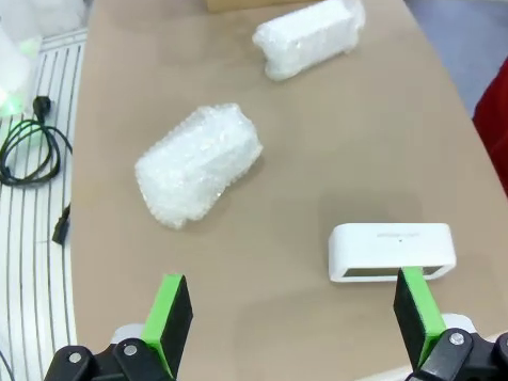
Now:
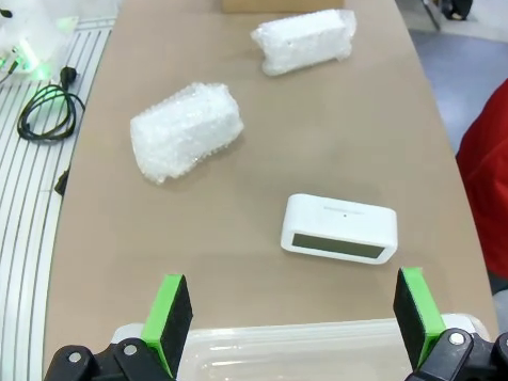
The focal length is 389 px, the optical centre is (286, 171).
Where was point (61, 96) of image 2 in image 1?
[38, 131]
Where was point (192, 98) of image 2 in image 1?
[202, 127]
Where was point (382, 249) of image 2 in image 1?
[440, 267]
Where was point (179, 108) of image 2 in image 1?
[189, 141]
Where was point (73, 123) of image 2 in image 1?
[57, 160]
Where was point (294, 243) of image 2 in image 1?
[345, 275]
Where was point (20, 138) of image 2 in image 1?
[2, 185]
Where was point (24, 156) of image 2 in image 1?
[10, 205]
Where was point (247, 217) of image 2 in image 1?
[285, 251]
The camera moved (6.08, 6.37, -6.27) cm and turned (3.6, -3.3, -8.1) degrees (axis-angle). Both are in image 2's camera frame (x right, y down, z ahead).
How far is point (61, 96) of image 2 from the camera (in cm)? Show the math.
Same point in image 1: (38, 131)
Lens distortion: too large to triangulate
Depth by eye: about 74.6 cm
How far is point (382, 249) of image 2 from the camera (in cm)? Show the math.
Same point in image 1: (440, 267)
Lens distortion: too large to triangulate
Depth by eye: about 43.9 cm
